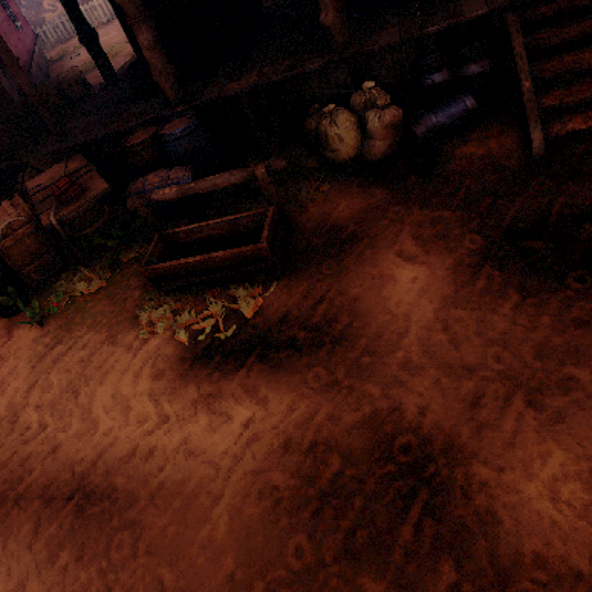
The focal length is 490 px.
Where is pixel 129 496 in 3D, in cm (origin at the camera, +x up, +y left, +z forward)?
(-162, 135, 383)

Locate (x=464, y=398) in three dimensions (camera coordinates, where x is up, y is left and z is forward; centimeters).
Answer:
(-74, -120, 354)

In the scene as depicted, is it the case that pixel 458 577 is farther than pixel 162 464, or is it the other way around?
pixel 162 464

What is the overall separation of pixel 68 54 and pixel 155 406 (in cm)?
2186

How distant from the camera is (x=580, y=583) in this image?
2.56 metres

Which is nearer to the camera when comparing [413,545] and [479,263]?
[413,545]

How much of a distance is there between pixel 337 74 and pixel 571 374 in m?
4.89

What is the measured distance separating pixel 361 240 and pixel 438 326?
1507mm

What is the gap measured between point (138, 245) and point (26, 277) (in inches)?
63.1

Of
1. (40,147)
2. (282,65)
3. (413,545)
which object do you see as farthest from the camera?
(40,147)

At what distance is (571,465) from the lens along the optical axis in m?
2.99

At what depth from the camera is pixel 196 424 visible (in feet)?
13.5

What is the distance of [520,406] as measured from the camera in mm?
3350

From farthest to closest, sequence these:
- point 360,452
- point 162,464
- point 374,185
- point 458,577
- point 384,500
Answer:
point 374,185, point 162,464, point 360,452, point 384,500, point 458,577

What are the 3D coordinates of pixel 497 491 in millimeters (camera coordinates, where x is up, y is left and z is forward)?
(-1205, -1231, 3010)

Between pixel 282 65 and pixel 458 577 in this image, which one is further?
pixel 282 65

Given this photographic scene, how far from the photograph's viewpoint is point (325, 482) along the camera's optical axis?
3386mm

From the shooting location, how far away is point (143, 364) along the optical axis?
194 inches

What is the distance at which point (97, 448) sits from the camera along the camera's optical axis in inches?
169

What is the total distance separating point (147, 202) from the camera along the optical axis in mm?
5615

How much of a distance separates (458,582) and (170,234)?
4.43 m

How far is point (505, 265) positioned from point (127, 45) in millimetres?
17904

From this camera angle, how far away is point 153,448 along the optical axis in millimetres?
4087
